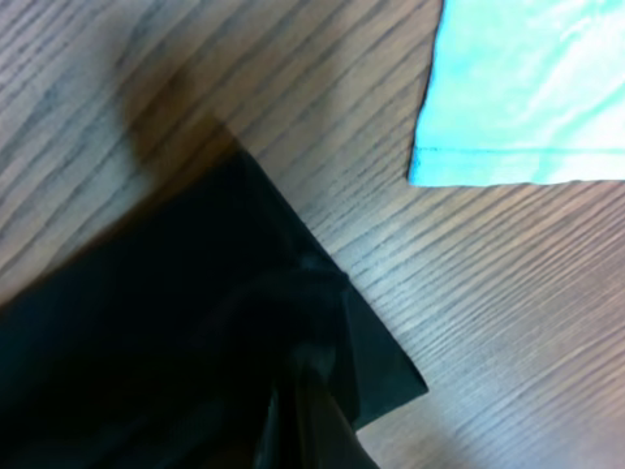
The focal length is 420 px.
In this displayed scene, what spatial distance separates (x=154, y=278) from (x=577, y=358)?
0.256m

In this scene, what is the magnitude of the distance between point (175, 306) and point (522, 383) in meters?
0.217

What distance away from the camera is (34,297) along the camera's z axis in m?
0.168

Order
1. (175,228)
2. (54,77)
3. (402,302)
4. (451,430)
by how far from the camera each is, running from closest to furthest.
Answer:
(54,77) → (175,228) → (402,302) → (451,430)

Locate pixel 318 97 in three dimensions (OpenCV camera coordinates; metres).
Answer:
(0.002, -0.053, 0.164)

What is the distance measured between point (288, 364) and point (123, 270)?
0.095 metres

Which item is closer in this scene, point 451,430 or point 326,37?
point 326,37

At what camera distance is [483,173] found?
19.5 cm

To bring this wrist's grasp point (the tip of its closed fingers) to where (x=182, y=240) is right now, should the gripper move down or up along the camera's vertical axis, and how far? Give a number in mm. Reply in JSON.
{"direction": "up", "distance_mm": 32}

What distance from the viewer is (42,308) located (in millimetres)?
171

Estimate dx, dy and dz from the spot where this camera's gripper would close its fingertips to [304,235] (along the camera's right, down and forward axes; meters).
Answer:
(0.002, -0.034, 0.091)

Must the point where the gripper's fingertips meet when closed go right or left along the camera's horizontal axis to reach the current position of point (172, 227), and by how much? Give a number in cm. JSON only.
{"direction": "left", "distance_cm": 5.1}

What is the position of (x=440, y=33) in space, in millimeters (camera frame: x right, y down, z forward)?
(49, -77, 164)

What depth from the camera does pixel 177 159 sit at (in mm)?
161

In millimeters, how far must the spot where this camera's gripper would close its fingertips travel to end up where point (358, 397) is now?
156

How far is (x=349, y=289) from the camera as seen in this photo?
204 millimetres

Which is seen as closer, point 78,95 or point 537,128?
point 78,95

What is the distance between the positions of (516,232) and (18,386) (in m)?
0.246

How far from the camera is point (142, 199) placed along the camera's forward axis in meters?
0.165

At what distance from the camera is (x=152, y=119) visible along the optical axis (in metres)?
0.153

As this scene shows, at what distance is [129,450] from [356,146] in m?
0.187

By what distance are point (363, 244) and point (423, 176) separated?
40 mm

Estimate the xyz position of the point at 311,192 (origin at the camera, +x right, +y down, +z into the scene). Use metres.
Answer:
(-0.001, -0.018, 0.181)

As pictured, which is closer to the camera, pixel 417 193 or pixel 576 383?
pixel 417 193

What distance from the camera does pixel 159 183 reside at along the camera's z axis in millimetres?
163

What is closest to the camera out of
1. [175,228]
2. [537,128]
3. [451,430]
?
[175,228]

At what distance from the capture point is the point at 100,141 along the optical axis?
0.498 ft
